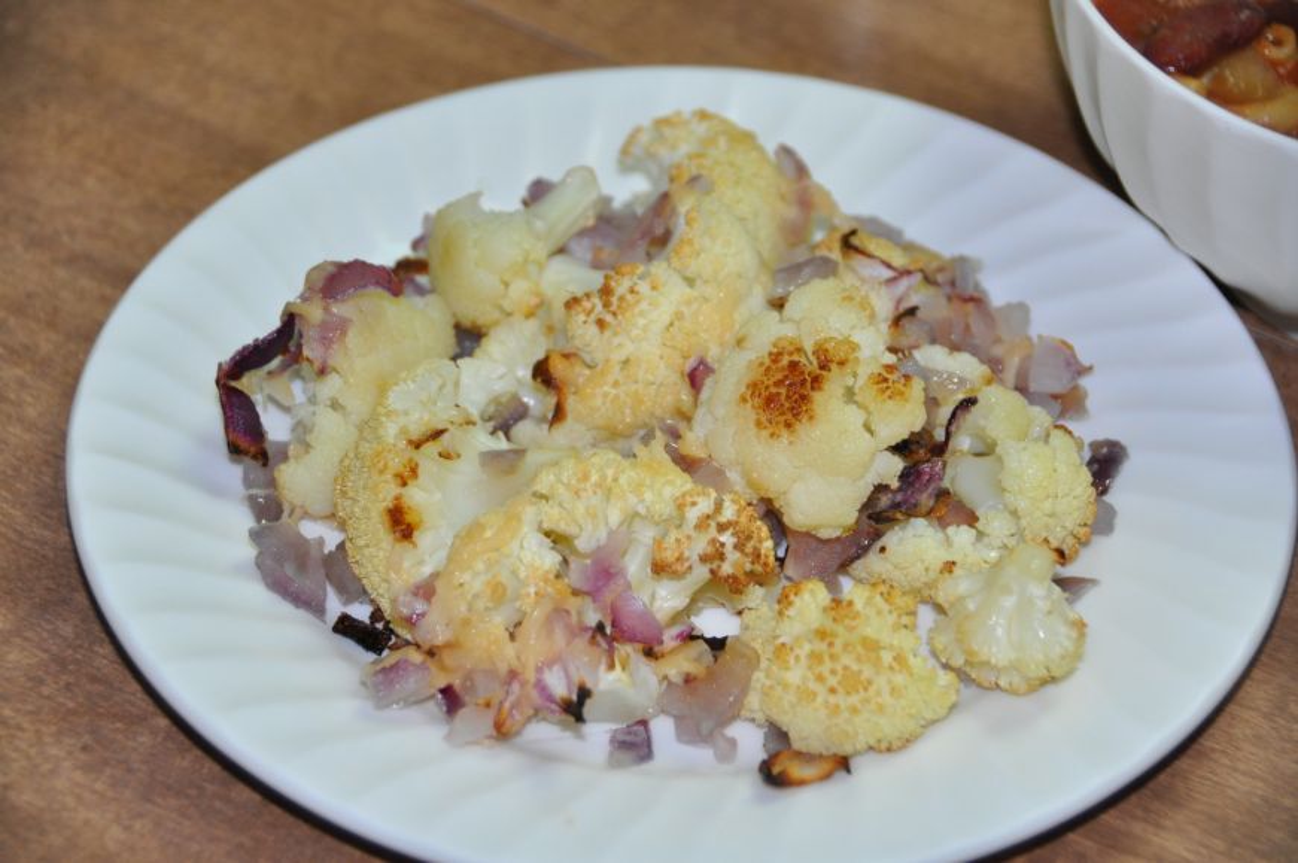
1. How far does the roasted cauliflower at pixel x=589, y=573 lie from the point of view of this shot? Give it in centimeters. Roughly is fine. Say it as you would aloud.
Forty-two centimetres.
2. Depth estimate for the diced red onion at pixel x=239, y=400, please. Give it in centimeters. Roughly is fine. Say it as you would aloud.
Forty-five centimetres.
3. hey which is further back, the point at x=693, y=495 or the point at x=127, y=63
The point at x=127, y=63.
4. Can you see whether the point at x=210, y=650 or the point at x=9, y=133 is farther from the camera?
The point at x=9, y=133.
5. Give me the direct distance from the roasted cauliflower at pixel x=589, y=573 to the diced red onion at pixel x=239, y=400. Give it in centimeters. Roughly is fine. Say it as you would aloud.
Eight centimetres.
6. distance the point at x=9, y=133 and the point at x=210, y=650
Give it in centimeters. Roughly is fine. Say it as you would aloud.
Twenty centimetres.
